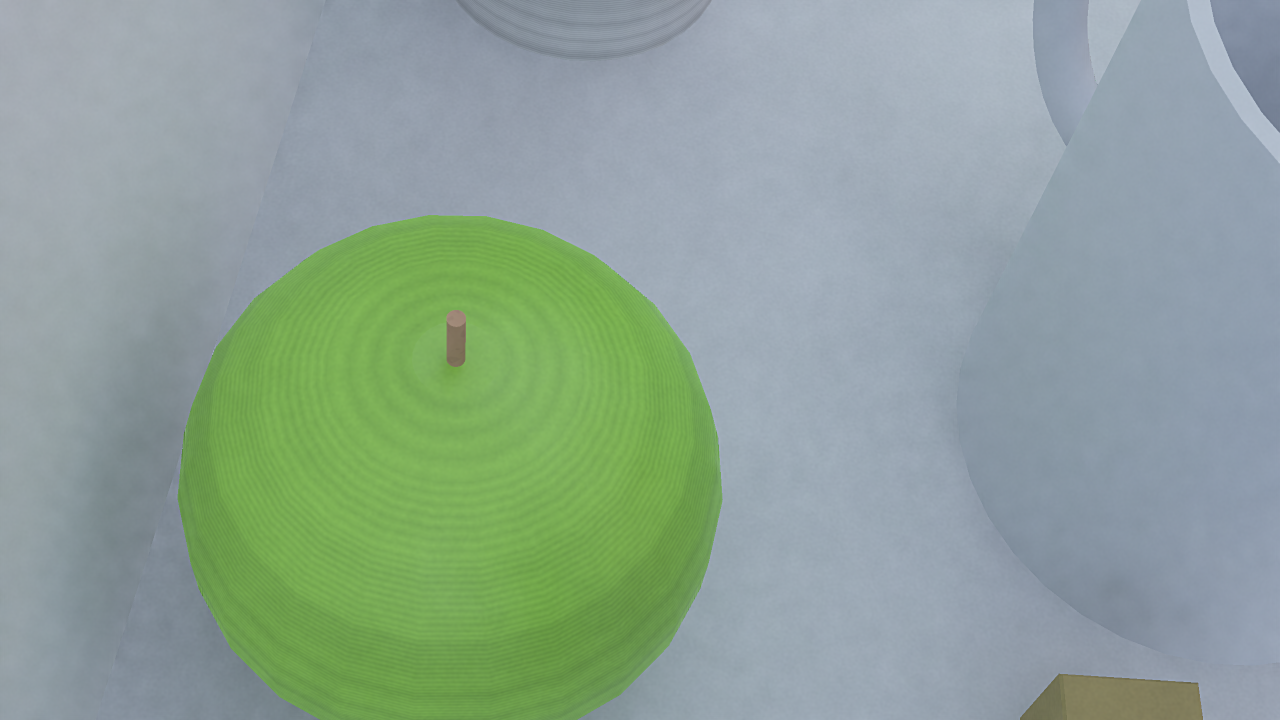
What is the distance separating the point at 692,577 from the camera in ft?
0.811

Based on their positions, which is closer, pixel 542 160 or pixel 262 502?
pixel 262 502

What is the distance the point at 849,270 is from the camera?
331 mm

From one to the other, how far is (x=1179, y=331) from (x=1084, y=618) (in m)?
0.079

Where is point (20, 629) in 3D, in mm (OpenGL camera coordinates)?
(-82, -35, -229)

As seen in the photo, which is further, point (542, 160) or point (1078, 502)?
point (542, 160)

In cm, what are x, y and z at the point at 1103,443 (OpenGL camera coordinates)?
(7.1, -1.3, -26.5)

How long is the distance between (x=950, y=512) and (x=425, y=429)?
11.8 centimetres

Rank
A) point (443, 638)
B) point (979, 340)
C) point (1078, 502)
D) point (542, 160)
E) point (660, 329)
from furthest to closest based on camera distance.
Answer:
1. point (542, 160)
2. point (979, 340)
3. point (1078, 502)
4. point (660, 329)
5. point (443, 638)

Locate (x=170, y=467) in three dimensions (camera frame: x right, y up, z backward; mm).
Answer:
(-79, -18, -293)

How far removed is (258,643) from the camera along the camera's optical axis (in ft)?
0.775

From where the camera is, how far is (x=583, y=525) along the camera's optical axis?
0.227 metres

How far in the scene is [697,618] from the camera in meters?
0.292

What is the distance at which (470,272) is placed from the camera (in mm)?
238

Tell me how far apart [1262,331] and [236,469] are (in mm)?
135

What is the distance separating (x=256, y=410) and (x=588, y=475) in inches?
1.77

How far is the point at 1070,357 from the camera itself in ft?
0.867

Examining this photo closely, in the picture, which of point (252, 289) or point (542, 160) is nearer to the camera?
point (252, 289)

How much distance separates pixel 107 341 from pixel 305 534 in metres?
0.045

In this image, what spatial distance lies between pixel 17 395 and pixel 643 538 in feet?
0.267

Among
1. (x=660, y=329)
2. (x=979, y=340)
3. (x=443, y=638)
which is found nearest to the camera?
(x=443, y=638)

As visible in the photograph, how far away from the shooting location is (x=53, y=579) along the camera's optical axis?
0.240 meters

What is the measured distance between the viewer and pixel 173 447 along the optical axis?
0.960ft
